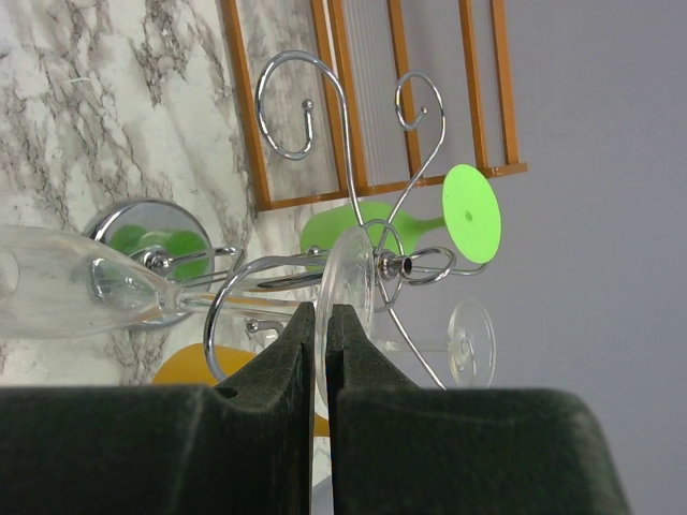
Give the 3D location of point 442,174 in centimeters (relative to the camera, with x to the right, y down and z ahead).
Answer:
(13.9, -12.2, 60.5)

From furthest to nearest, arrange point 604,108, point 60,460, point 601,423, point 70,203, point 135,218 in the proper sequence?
point 601,423 > point 604,108 > point 135,218 > point 70,203 > point 60,460

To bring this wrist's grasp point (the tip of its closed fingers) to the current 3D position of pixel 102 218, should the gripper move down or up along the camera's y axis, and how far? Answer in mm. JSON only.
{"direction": "up", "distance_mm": 60}

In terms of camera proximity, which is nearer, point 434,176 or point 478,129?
point 478,129

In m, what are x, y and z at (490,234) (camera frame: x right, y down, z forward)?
(0.112, -0.019, 0.327)

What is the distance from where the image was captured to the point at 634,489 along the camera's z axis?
53.2 cm

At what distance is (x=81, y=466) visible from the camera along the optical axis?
0.031 meters

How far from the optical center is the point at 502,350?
0.626 meters

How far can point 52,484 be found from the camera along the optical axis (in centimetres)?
3.0

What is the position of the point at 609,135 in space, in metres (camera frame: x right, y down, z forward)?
(0.322, -0.151, 0.510)

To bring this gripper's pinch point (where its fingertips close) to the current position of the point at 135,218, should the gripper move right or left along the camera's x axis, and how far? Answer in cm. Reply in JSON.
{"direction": "left", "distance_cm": 21.5}

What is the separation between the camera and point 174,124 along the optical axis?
49.3 cm

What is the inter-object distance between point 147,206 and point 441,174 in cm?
38.8

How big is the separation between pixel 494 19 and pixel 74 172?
0.482m

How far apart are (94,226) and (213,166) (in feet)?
0.538

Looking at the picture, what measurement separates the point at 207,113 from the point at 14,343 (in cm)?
32.5

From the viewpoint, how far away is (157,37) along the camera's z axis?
0.479 metres

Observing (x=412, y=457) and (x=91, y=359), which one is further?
(x=91, y=359)

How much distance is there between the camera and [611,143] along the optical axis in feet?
1.672

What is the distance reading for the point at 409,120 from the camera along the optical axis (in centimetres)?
58.7

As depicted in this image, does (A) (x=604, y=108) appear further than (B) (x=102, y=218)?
Yes

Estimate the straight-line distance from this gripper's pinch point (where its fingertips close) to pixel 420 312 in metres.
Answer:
0.580

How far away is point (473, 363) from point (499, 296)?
0.346 meters

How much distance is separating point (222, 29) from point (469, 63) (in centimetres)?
32.4

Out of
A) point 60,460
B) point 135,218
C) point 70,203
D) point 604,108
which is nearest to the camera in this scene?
point 60,460

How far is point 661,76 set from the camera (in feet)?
1.549

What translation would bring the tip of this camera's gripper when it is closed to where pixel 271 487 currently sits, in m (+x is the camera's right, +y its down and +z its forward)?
(-0.003, 0.013, -0.092)
